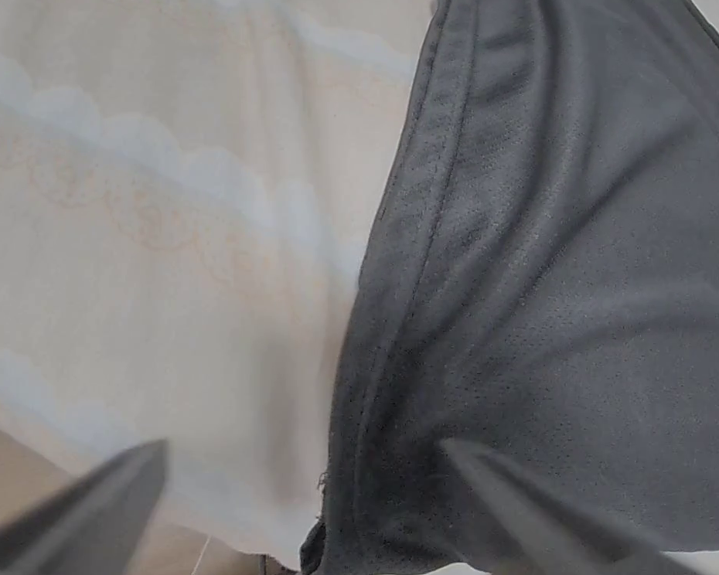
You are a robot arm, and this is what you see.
**How far are the point at (252, 305) and the point at (536, 148) from each other? Measure in inches.**
4.5 in

**depth from camera for the point at (326, 284)
Measure in inches.**
4.1 in

**As seen in the photo, which lies farther from the camera: the point at (536, 148) or the point at (252, 305)?**
The point at (536, 148)

**In this picture, how far from the camera is the point at (250, 410)? Measure in inches.**
3.7 in

**Is distance camera to the point at (191, 79) smaller than 2.8 in?**
No

**Looking at this photo, what's the depth of the point at (47, 96)? Measure in inches.**
3.6 in

**What's the camera depth reading for the point at (327, 217)? Measure in inches.**
4.3 in

